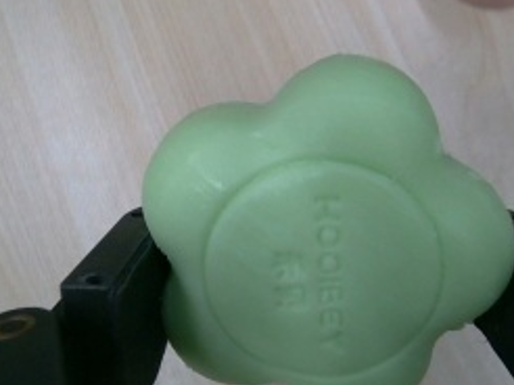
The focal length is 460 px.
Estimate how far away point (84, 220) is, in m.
0.151
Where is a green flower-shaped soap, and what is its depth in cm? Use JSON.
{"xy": [335, 235], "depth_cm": 6.7}
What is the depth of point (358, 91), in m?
0.066
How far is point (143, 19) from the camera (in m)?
0.159
